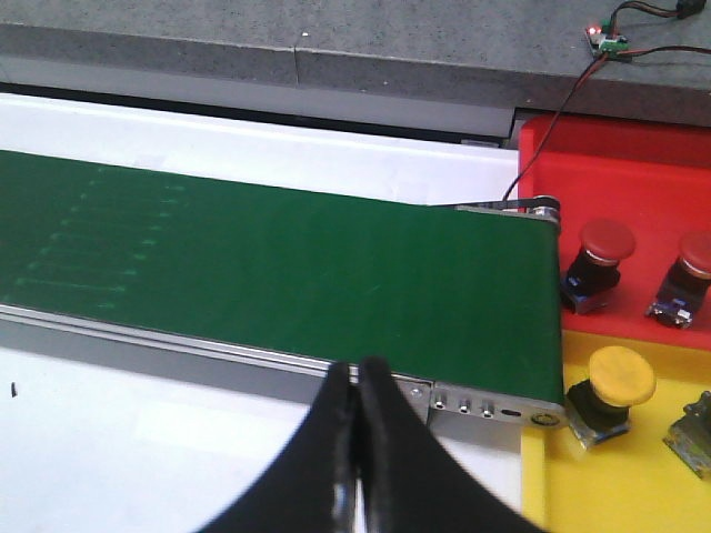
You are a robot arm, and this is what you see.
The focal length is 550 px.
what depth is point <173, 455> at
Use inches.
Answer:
14.9 inches or so.
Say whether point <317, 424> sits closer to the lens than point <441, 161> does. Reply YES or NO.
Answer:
YES
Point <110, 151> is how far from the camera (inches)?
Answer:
Roughly 23.3 inches from the viewpoint.
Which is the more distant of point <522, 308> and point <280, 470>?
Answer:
Point <522, 308>, I'd say.
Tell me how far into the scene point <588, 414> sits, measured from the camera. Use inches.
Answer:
14.1 inches.
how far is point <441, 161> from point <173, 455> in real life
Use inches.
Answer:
I'd say 14.6 inches.
